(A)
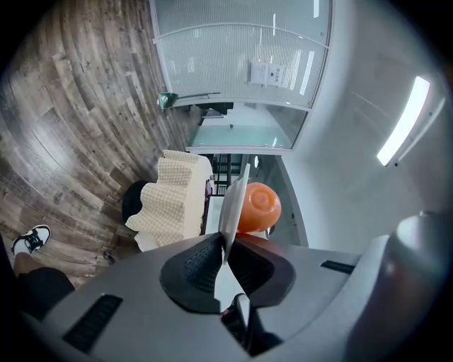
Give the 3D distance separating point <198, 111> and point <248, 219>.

3.38 metres or so.

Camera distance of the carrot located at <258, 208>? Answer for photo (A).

It's about 0.10 metres away.

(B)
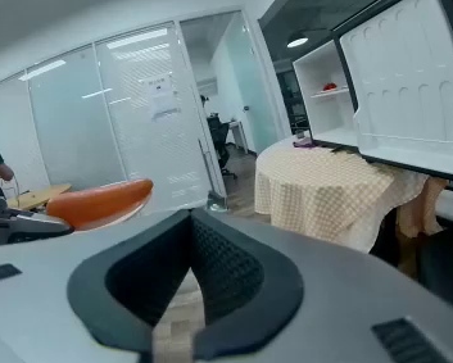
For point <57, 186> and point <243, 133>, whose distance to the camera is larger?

Point <243, 133> is more distant.

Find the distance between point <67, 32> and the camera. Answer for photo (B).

Roughly 1.38 metres.

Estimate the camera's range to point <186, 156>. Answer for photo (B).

Estimated at 2.22 metres.

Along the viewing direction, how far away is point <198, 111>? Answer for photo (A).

Roughly 2.70 metres from the viewpoint.

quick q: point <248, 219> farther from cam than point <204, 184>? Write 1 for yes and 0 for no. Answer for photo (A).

0

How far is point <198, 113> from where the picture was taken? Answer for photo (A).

2.77 metres, roughly.

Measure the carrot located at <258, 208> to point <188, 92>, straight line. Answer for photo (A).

It comes to 1.86 metres.

